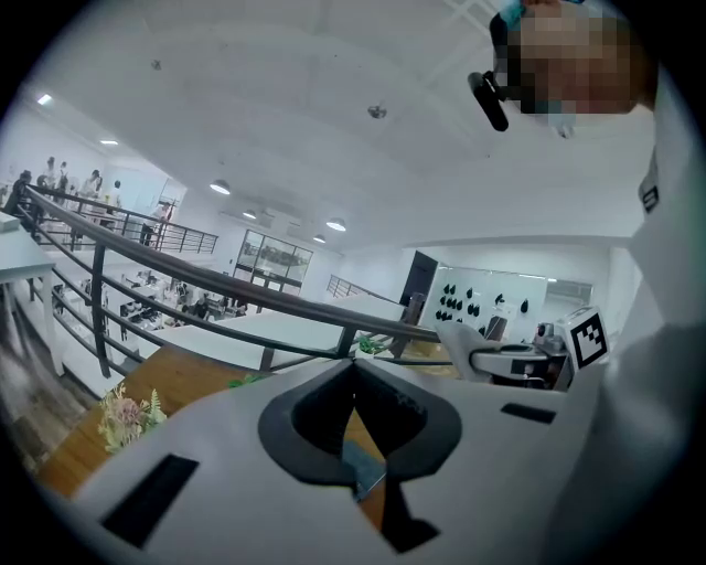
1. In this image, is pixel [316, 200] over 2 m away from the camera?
yes
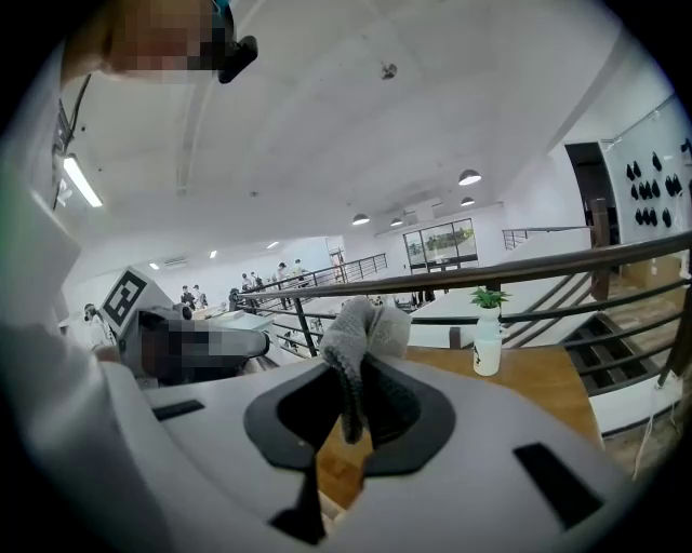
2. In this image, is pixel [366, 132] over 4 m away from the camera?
no
